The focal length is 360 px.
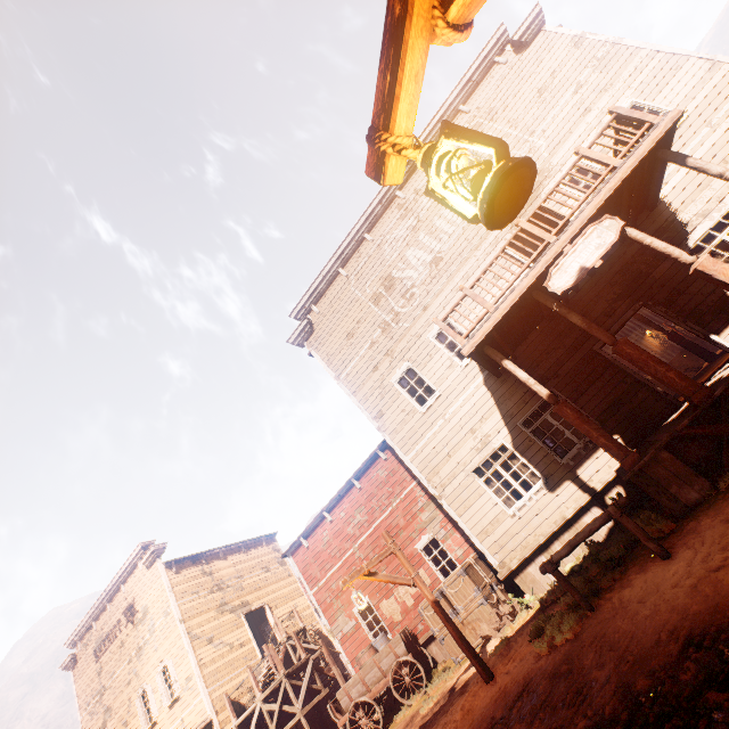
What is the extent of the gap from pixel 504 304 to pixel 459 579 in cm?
860

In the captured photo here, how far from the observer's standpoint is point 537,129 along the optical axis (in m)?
11.9

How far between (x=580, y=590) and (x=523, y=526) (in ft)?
10.3

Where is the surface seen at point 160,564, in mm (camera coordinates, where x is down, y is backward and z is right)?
(10352, -18875, -10588)

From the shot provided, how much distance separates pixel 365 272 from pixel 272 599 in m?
19.6

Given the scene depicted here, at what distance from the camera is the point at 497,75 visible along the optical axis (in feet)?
42.6

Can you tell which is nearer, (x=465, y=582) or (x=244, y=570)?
(x=465, y=582)

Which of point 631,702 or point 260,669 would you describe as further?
point 260,669

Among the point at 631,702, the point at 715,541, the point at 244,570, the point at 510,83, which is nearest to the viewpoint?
the point at 631,702

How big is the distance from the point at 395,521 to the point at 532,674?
9287mm

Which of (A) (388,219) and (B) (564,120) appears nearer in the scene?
(B) (564,120)

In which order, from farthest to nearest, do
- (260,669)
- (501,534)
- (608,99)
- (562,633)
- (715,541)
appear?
(260,669) → (608,99) → (501,534) → (562,633) → (715,541)

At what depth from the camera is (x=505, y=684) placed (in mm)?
6363

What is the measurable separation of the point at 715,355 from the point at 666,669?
49.2 feet

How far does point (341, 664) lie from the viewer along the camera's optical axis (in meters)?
21.0

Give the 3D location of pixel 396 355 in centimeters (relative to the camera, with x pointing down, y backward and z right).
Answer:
(-30, -1292, 115)

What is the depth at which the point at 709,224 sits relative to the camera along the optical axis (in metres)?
9.06

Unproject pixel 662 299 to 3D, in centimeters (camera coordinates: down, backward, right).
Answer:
(-166, -927, 757)

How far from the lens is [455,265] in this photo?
1243 cm

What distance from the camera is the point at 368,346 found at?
44.7 feet

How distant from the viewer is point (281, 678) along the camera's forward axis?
14.6 metres

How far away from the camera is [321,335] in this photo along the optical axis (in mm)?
14945

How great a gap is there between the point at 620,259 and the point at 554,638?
30.2ft
